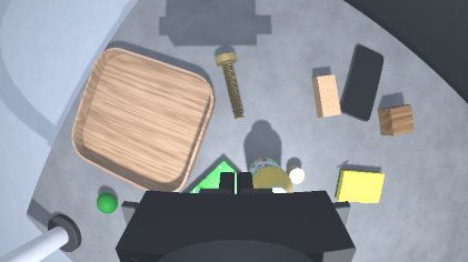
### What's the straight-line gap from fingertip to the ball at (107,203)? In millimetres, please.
About 362mm straight-line.

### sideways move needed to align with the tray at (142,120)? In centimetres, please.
It's 17.4cm left.

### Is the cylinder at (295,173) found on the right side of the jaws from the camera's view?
yes

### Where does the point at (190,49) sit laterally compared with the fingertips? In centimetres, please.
From here, 8.6cm left.

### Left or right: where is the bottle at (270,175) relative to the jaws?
Right, that's it.

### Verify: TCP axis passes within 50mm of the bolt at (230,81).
yes

